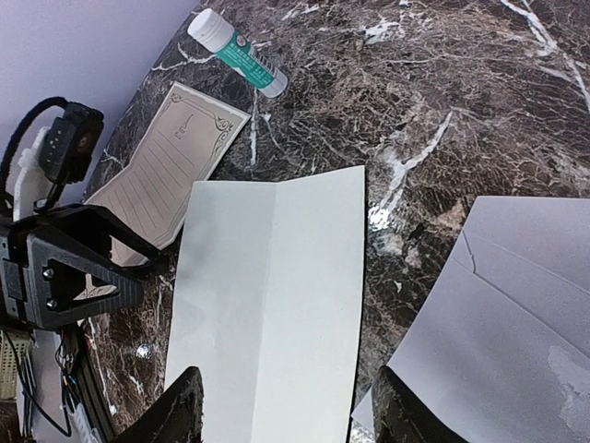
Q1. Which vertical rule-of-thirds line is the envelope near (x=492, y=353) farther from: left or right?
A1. Left.

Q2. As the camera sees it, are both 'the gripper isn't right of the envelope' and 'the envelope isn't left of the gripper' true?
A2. Yes.

